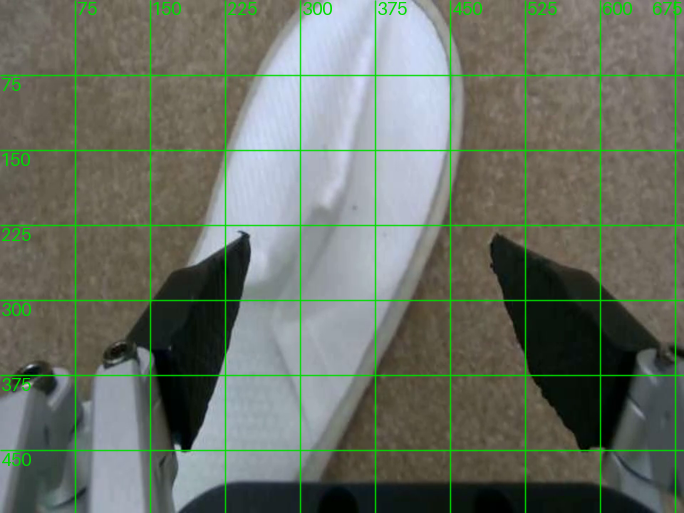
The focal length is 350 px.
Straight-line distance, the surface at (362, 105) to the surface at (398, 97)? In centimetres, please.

2.5 cm

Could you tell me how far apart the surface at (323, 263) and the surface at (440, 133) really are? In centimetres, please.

7.5 cm

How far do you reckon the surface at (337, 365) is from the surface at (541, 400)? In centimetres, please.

8.5 cm

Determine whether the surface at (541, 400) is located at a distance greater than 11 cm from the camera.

yes

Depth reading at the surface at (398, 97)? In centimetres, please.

16.6 cm

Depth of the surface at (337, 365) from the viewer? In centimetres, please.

14.7 cm

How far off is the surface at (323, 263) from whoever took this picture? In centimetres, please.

15.0 cm

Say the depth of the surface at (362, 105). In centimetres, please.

15.2 cm

